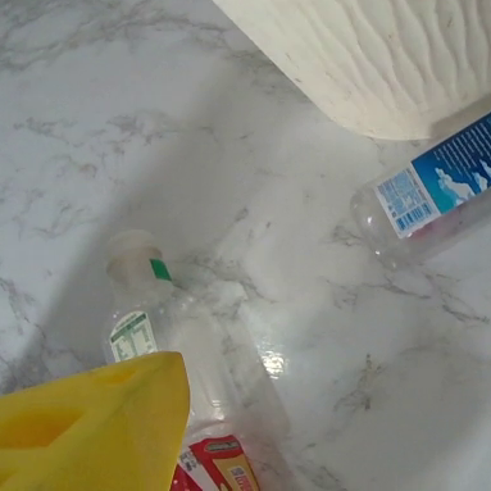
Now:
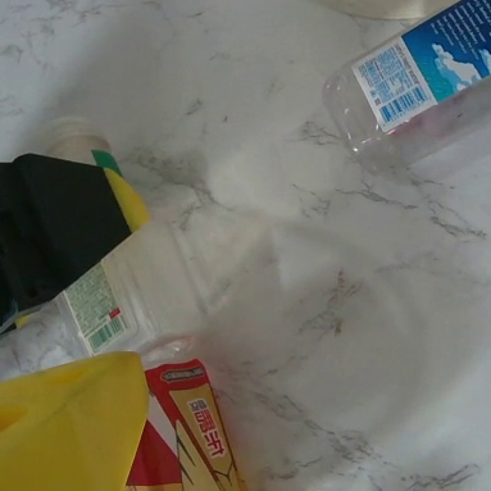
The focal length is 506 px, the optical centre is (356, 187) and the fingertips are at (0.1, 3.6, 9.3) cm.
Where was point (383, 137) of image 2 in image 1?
[400, 242]
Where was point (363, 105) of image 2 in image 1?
[382, 217]
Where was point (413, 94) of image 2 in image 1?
[422, 208]
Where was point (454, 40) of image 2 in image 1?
[452, 165]
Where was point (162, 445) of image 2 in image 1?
out of view
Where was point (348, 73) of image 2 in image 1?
[369, 191]
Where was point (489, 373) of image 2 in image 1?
out of view
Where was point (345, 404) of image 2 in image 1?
[375, 473]
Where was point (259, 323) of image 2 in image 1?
[298, 402]
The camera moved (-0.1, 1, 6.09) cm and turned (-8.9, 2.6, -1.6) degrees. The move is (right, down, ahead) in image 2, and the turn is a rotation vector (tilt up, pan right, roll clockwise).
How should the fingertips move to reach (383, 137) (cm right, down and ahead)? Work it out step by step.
Same point in image 1: (400, 242)
Lens distortion: small
Corrected for the turn = (400, 242) rotated by (8.9, -2.6, 1.6) degrees = (376, 164)
Shift in y = 164 - 137 = 27 px
Pixels from centre = 164 - 187 = -23 px
Depth = (focal length * move down - pixels from centre * move ahead) / shift = (506 * 1 - (-23) * 6.09) / 27 = (506 - (-140.07)) / 27 = 646.07 / 27 = 23.9 cm
Right of the camera = (x - centre x) * depth / focal length = (383 - 356) * 23.9 / 506 = 1.3 cm
Down from the camera = (y - centre y) * depth / focal length = (137 - 187) * 23.9 / 506 = -2.4 cm
From the fingertips = (right, down, depth) - fingertips = (1.3, -2.4, 23.9) - (0.1, 3.6, 9.3) = (1.2, -6.0, 14.6) cm
Between the fingers? no
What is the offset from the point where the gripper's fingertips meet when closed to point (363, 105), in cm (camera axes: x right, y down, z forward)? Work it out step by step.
Same point in image 1: (382, 217)
Lens distortion: small
Corrected for the turn = (382, 217) rotated by (8.9, -2.6, 1.6) degrees = (359, 139)
Shift in y = 139 - 105 = 34 px
Pixels from centre = 139 - 187 = -48 px
Depth = (focal length * move down - pixels from centre * move ahead) / shift = (506 * 1 - (-48) * 6.09) / 34 = (506 - (-292.32)) / 34 = 798.32 / 34 = 23.5 cm
Right of the camera = (x - centre x) * depth / focal length = (363 - 356) * 23.5 / 506 = 0.3 cm
Down from the camera = (y - centre y) * depth / focal length = (105 - 187) * 23.5 / 506 = -3.8 cm
From the fingertips = (right, down, depth) - fingertips = (0.3, -3.8, 23.5) - (0.1, 3.6, 9.3) = (0.2, -7.4, 14.2) cm
Between the fingers? no
